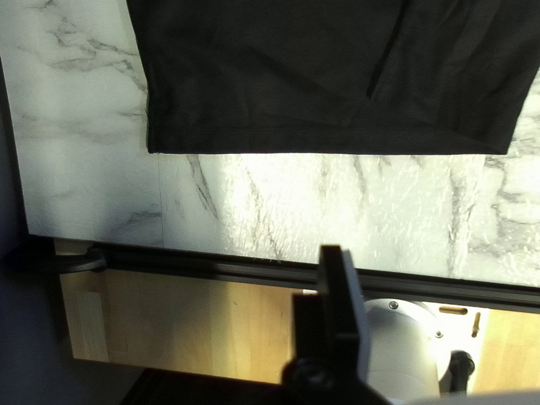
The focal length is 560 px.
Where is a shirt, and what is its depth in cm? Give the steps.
Pixel: (333, 69)
Opposite edges: (143, 65), (539, 65)
Apparent size = 539 − 143 = 396 px
Actual size ≈ 34.1 cm
Depth = focal length × actual size ÷ apparent size = 560 × 34.1 ÷ 396 = 48.2 cm
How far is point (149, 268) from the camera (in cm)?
60.3
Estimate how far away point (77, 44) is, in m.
0.527
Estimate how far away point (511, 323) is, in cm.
56.4
